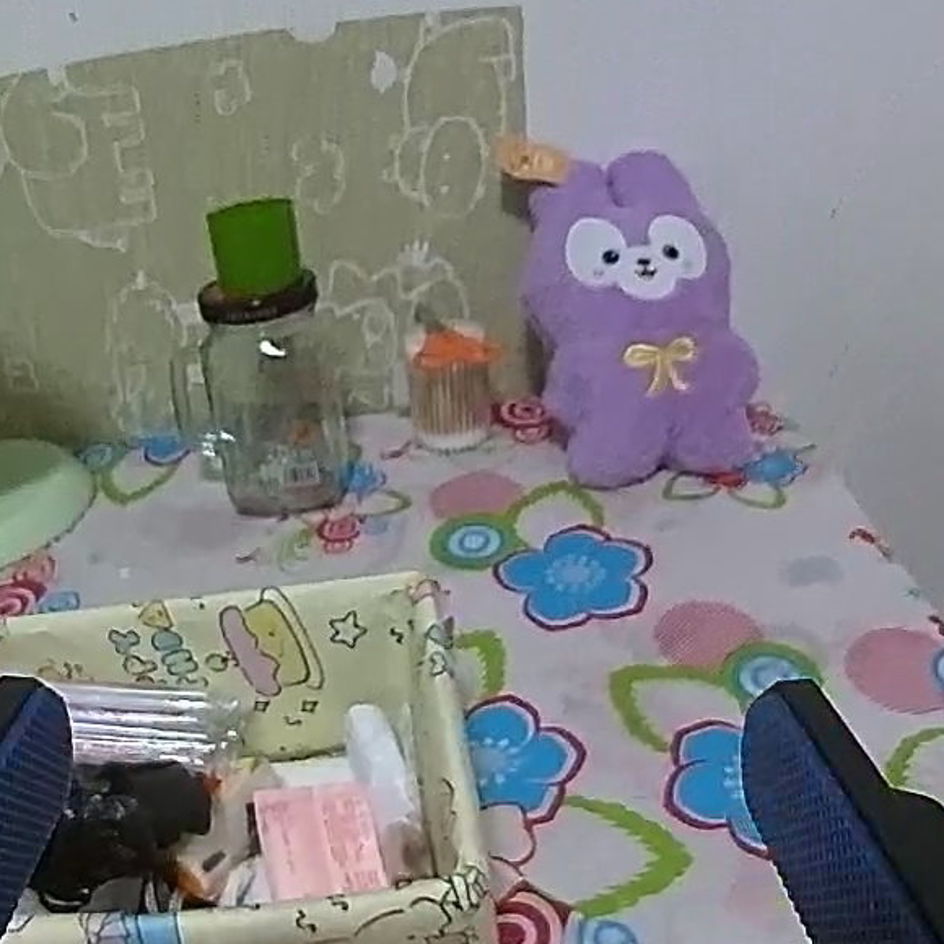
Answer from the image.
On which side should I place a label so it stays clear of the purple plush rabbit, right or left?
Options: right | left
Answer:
left
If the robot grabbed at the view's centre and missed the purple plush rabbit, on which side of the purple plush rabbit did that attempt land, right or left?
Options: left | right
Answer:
left
